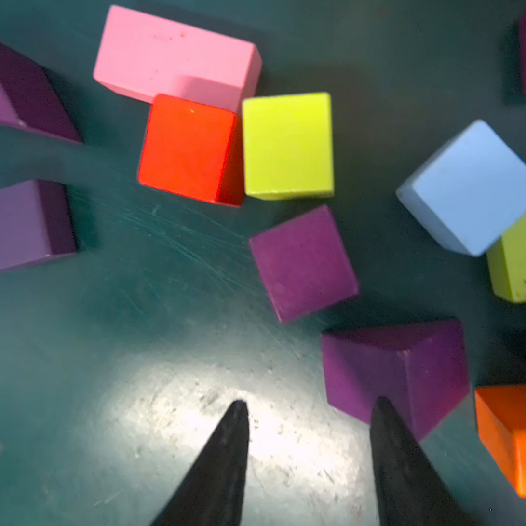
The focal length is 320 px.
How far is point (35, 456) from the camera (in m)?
0.15
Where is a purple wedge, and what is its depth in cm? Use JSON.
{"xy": [396, 365], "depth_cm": 10.6}
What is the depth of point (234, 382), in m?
0.14
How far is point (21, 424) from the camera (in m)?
0.15
